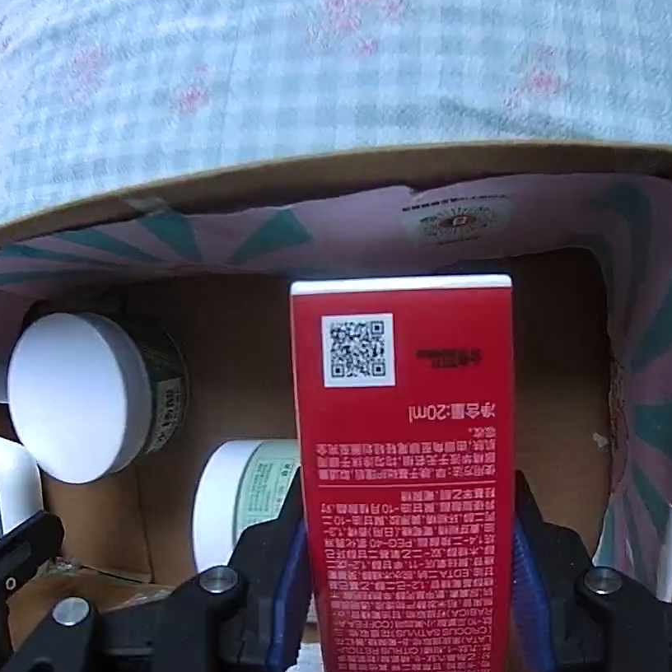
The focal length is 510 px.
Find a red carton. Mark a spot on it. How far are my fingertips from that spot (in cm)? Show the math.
Where the fingertips would meet: at (410, 495), depth ≈ 12.9 cm
Red carton: at (403, 363), depth ≈ 8.1 cm
Ahead = object depth − fingertip depth = 8.1 − 12.9 = -4.8 cm
Right of the fingertips ≈ -0.2 cm
Down from the fingertips ≈ -3.5 cm
Straight-line distance = √(ahead² + right² + down²) = √((-4.8)² + (-0.2)² + (-3.5)²) = 5.9 cm
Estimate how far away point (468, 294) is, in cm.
7.9
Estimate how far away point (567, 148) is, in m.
0.094
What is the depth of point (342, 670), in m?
0.089
